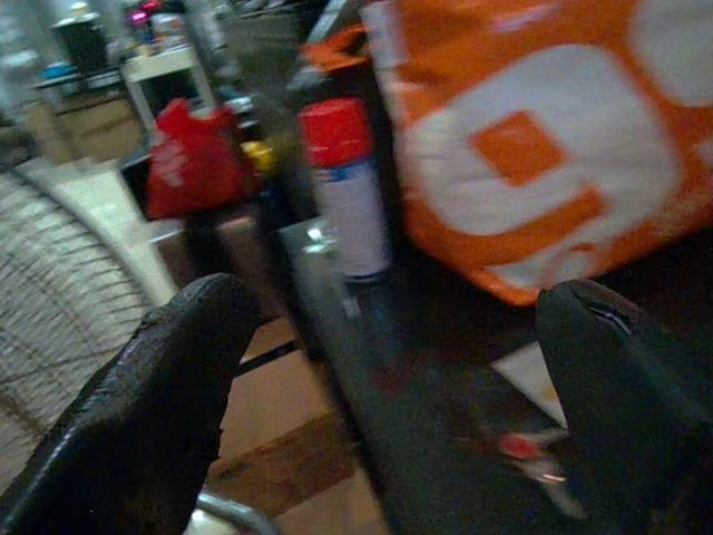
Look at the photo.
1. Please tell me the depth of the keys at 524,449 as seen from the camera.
13.1 in
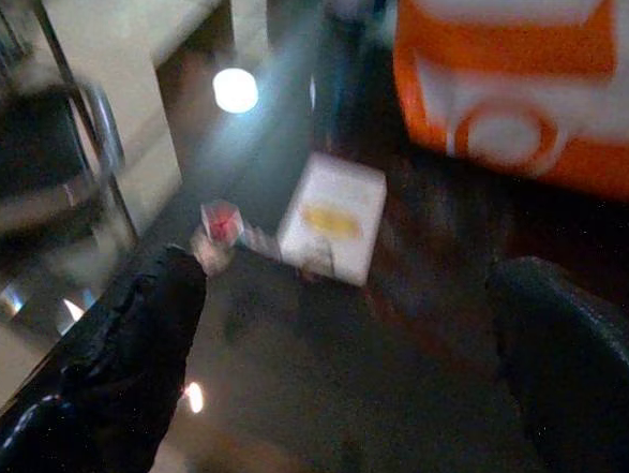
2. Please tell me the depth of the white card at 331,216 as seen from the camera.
10.9 in
